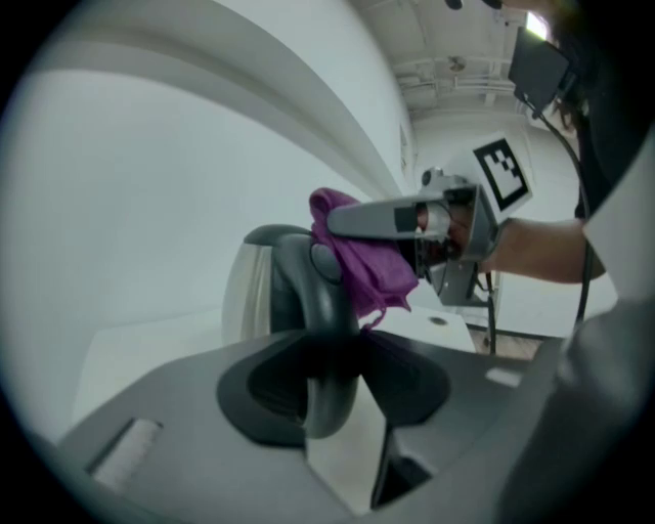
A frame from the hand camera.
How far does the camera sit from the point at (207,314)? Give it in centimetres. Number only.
32.6
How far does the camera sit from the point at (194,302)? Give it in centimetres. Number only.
30.8
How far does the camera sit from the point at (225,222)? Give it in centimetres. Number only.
35.0
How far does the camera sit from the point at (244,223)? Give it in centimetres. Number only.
39.3
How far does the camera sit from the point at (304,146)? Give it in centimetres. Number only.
51.3
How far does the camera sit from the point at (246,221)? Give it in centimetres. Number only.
39.7
